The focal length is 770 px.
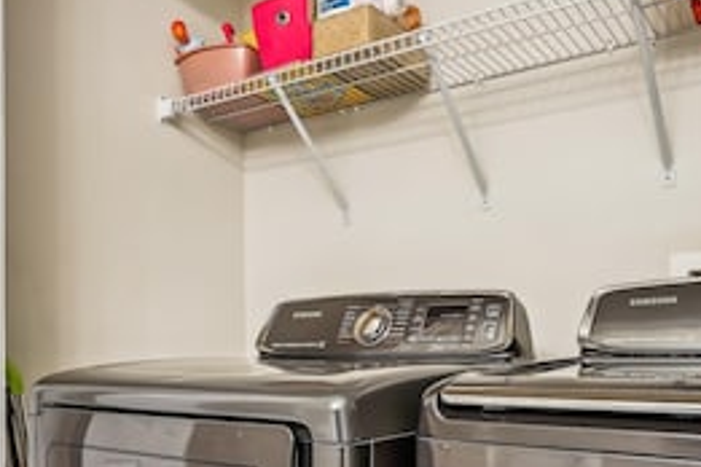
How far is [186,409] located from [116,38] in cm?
117

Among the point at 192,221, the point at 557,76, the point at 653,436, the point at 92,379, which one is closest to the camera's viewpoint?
the point at 653,436

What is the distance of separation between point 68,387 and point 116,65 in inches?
37.5

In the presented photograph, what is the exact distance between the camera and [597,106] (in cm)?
168

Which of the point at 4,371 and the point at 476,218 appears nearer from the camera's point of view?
the point at 4,371

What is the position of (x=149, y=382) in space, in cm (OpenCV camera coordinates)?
(-32, 24, 123)

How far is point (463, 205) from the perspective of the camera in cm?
184

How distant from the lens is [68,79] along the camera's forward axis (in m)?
1.90

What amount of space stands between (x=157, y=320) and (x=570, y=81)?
3.72 feet

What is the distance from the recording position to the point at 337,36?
1767 mm

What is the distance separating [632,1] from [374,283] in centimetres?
85

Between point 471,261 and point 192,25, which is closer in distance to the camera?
point 471,261

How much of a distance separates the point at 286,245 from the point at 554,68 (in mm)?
834

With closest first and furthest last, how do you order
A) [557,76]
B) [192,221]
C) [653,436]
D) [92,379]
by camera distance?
[653,436], [92,379], [557,76], [192,221]

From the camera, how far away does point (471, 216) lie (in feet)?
5.98

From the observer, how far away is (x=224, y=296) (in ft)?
7.07

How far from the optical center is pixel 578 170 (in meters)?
1.68

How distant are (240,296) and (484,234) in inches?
30.2

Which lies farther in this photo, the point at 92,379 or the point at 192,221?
the point at 192,221

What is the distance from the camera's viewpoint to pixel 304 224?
2116mm

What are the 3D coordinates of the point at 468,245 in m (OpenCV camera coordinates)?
(0.28, 0.04, 1.81)

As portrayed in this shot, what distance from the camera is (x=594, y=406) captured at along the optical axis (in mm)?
850

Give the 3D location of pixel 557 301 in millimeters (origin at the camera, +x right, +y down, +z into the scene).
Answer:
(448, 155, 1655)
